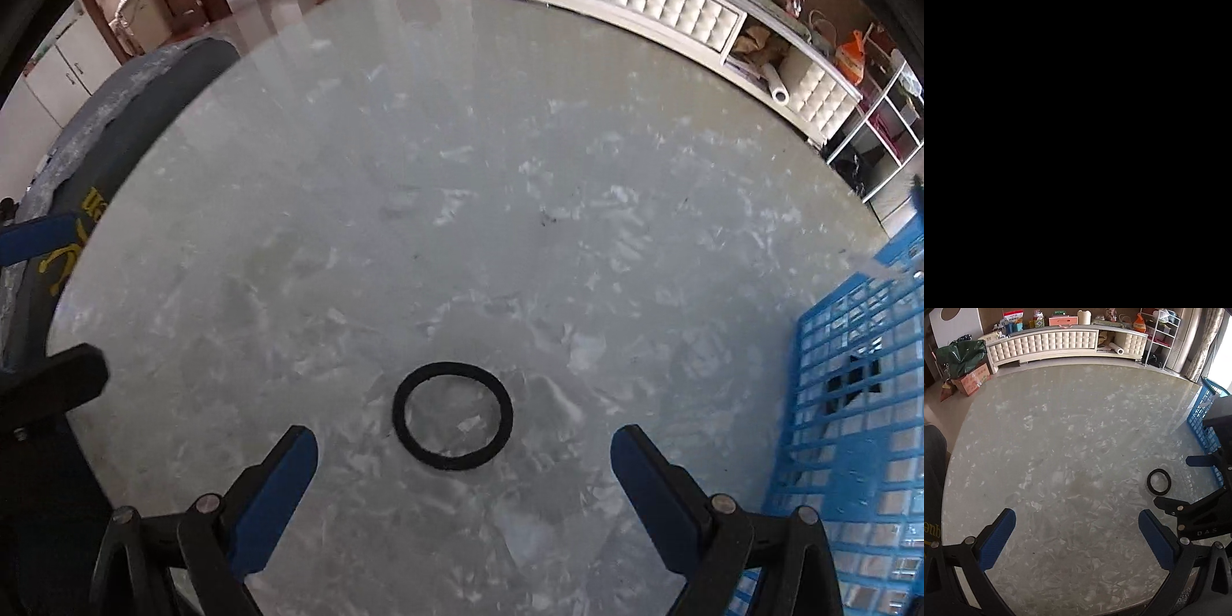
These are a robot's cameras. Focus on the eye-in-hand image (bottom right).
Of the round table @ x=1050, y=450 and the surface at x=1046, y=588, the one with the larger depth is the round table @ x=1050, y=450.
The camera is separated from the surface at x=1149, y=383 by 34.6 cm.
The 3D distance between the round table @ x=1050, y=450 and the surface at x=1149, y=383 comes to 35.3 cm.
